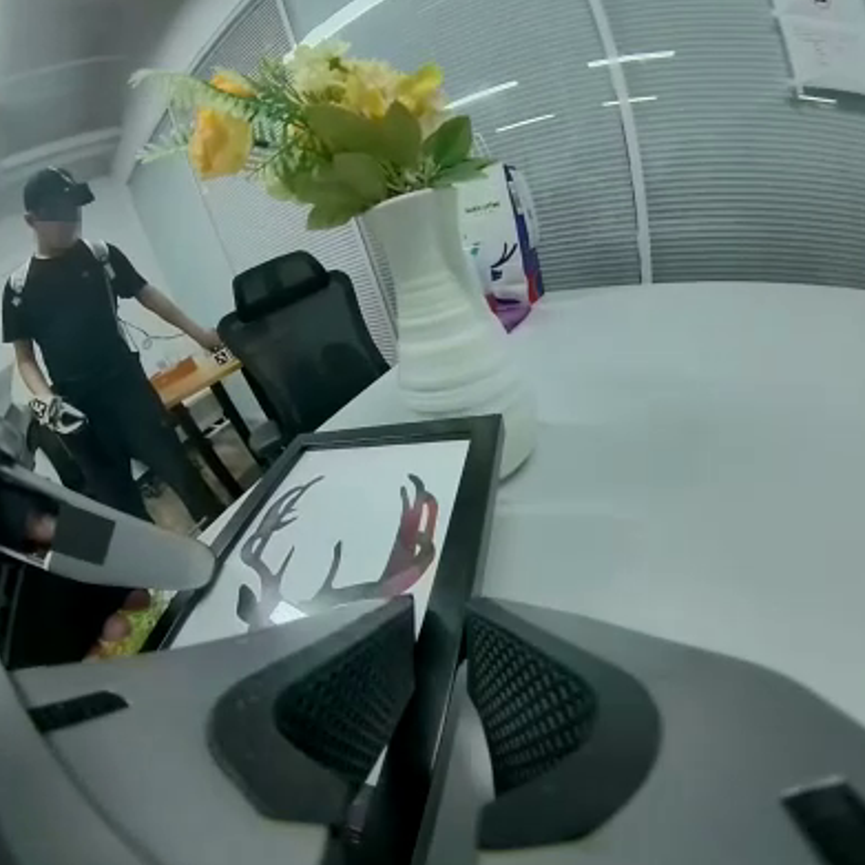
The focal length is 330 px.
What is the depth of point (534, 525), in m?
0.206
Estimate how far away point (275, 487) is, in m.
0.180
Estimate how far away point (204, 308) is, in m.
2.124
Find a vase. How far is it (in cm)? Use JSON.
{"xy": [447, 308], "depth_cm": 18.6}
